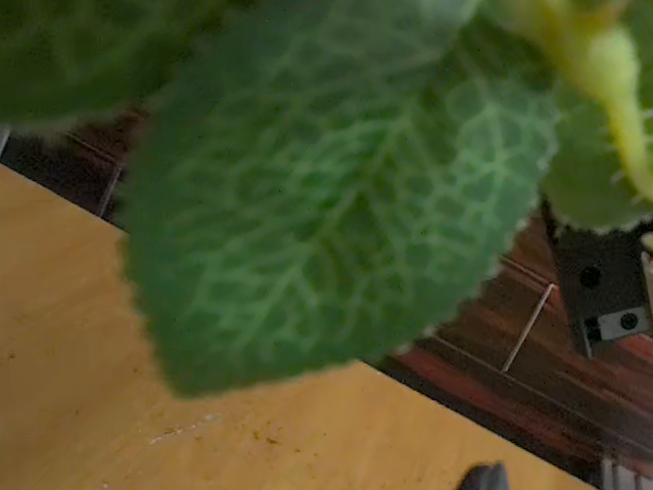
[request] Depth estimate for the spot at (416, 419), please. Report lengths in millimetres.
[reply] 698
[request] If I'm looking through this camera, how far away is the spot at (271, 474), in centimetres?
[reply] 59.5
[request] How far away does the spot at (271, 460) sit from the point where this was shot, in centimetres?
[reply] 60.7
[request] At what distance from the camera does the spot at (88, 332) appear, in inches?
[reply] 26.0
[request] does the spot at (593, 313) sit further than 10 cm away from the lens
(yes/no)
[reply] yes
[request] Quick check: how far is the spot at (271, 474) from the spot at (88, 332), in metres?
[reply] 0.184
